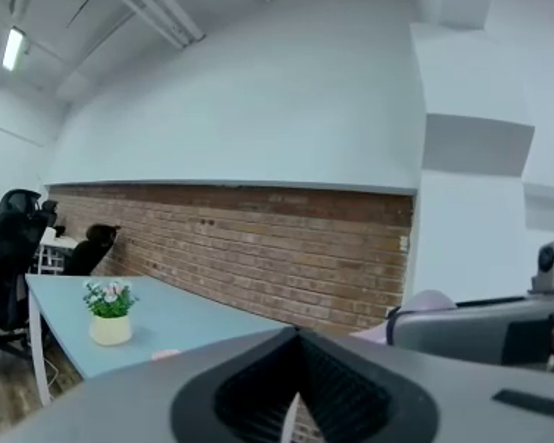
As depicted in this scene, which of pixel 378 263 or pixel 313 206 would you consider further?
pixel 313 206

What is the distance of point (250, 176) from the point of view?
3.571 ft

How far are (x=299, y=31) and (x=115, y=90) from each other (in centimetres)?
243.7

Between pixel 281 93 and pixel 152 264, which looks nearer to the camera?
pixel 281 93

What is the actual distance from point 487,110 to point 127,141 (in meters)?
2.392

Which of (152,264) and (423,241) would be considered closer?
(423,241)

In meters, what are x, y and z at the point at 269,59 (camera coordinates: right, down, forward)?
(-0.064, -1.016, 1.207)

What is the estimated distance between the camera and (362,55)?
3.140 ft

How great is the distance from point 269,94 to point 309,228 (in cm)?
77.7

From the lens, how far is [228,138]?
1.202 metres

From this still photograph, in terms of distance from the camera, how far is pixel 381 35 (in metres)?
0.931

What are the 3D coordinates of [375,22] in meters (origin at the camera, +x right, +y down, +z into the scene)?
(0.552, -1.183, 0.960)

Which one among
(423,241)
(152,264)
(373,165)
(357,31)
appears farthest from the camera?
(152,264)

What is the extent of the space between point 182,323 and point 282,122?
1028mm

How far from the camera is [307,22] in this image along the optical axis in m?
1.154

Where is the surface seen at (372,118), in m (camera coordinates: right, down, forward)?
(0.421, -0.468, 0.882)

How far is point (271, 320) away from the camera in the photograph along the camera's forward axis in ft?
3.362

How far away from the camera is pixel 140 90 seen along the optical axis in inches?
73.40

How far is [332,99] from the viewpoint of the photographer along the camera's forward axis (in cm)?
97.8

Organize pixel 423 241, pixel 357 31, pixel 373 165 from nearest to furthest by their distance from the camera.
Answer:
pixel 423 241 < pixel 373 165 < pixel 357 31

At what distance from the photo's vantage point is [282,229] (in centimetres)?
111.9

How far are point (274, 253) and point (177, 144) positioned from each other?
981mm

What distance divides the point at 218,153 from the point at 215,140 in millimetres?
102
